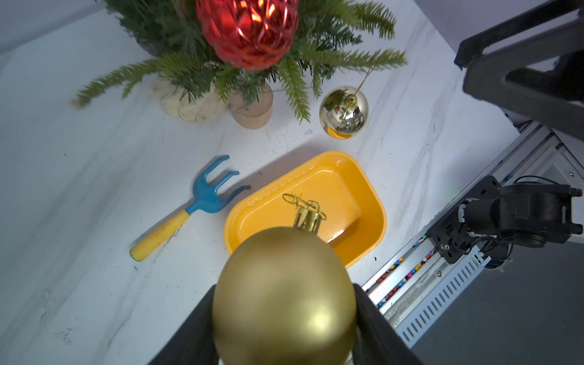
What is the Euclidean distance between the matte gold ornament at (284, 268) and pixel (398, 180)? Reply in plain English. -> approx 42 cm
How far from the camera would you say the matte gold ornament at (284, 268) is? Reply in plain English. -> I'd estimate 7 cm.
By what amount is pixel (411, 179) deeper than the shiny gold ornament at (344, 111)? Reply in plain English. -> Estimated 18 cm.
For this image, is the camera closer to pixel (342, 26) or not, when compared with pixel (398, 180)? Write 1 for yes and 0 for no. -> 1
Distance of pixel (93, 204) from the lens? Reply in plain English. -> About 35 cm from the camera.
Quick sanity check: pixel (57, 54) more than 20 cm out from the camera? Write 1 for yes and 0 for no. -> 1
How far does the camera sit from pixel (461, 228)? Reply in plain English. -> Looks like 40 cm.
